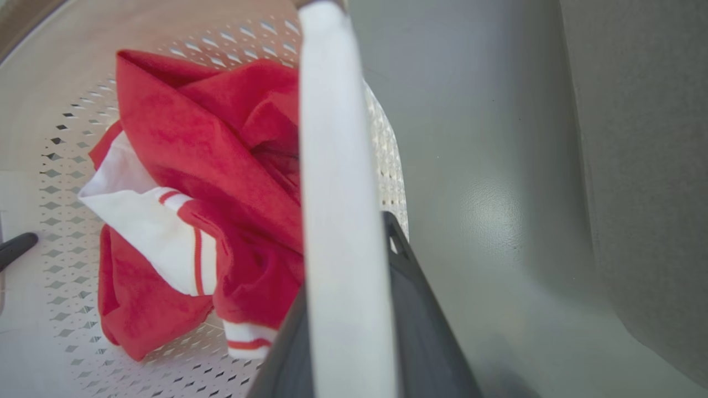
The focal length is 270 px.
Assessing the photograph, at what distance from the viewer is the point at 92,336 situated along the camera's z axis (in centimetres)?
18.9

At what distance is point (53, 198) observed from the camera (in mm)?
195

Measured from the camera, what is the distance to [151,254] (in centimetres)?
13.6

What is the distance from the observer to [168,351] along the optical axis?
198 mm

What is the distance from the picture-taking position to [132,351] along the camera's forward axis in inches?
7.19

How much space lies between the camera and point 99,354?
184mm
